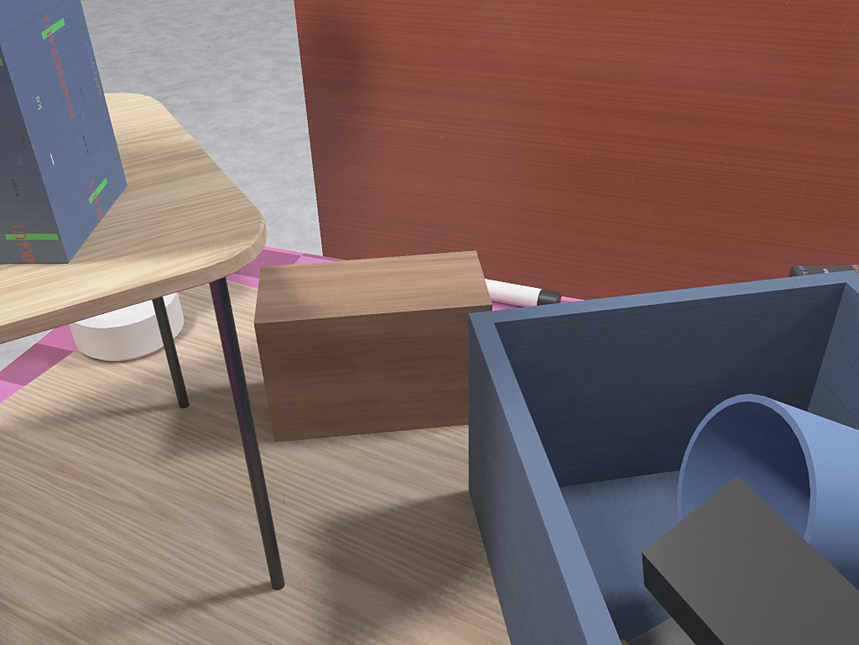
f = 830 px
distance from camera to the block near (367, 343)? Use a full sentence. The estimated depth of the block near (367, 343) from the camera is 47.3 cm.
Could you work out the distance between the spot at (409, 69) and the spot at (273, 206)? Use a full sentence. The actual distance between the spot at (409, 69) and the spot at (273, 206) is close to 146.1 cm.
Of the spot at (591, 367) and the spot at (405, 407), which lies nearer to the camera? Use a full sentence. Of the spot at (591, 367) and the spot at (405, 407), the shallower in depth is the spot at (591, 367).
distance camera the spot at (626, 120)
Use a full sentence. Relative to the camera, the spot at (626, 120) sits at a depth of 82.5 cm.
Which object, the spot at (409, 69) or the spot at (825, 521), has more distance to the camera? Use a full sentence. As for the spot at (409, 69) and the spot at (825, 521), the farther away is the spot at (409, 69).
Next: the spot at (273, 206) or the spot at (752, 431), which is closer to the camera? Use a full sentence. Comparing the spot at (273, 206) with the spot at (752, 431), the nearer to the camera is the spot at (752, 431).
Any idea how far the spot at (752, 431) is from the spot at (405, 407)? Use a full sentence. The distance from the spot at (752, 431) to the spot at (405, 407) is 20.9 cm.
